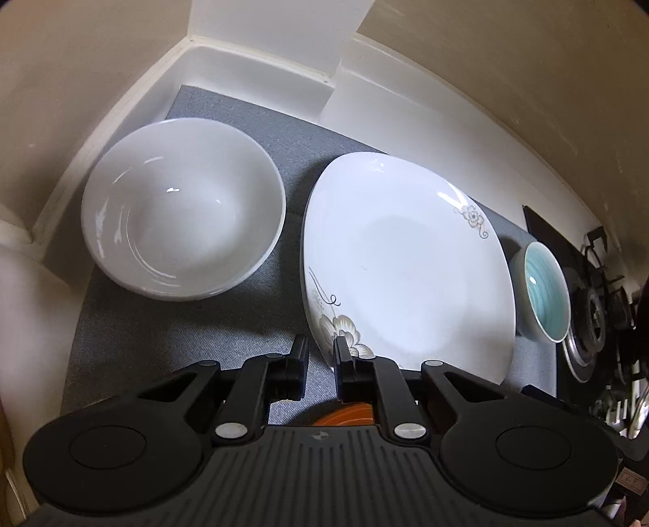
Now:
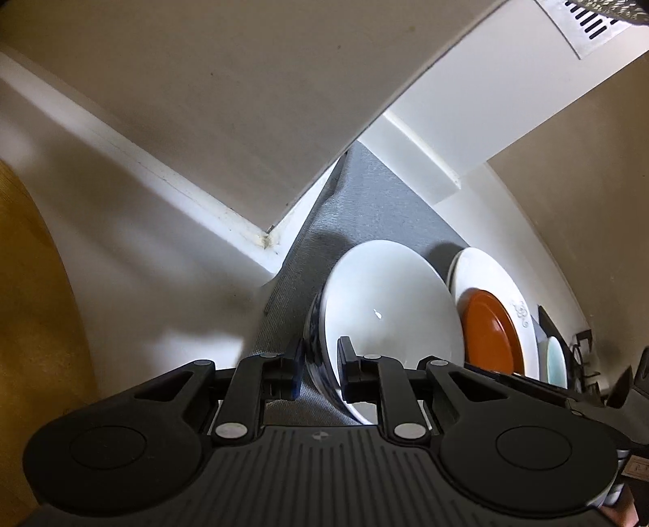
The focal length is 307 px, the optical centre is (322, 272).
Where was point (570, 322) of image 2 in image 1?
[575, 221]
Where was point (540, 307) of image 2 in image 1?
[525, 207]
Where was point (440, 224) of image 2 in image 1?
[322, 136]
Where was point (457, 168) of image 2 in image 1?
[322, 65]
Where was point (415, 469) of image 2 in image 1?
on the gripper
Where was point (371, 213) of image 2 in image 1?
hidden
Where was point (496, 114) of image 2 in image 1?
out of view
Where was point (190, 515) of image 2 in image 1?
on the gripper
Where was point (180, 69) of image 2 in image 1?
out of view
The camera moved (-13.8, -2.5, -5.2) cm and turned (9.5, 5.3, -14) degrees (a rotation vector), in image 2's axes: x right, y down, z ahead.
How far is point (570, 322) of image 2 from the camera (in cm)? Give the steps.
Match in image 1: (575, 221)
Lens distortion: too large to triangulate
Depth by eye ≈ 60.0 cm
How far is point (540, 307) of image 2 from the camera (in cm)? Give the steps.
Match in image 1: (525, 207)
Lens distortion: too large to triangulate
Depth by eye ≈ 49.1 cm
